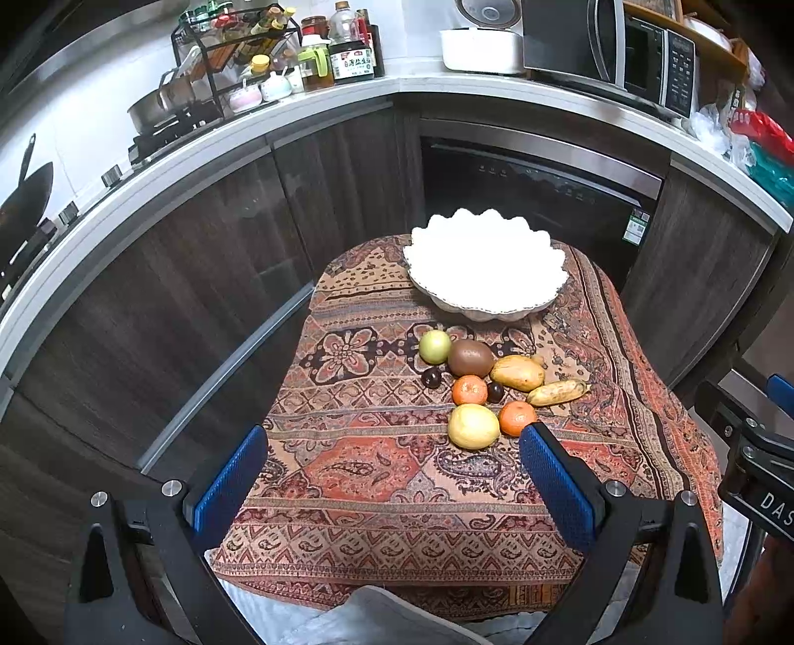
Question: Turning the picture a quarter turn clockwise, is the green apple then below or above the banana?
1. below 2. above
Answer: 2

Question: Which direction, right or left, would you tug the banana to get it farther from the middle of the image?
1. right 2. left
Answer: 1

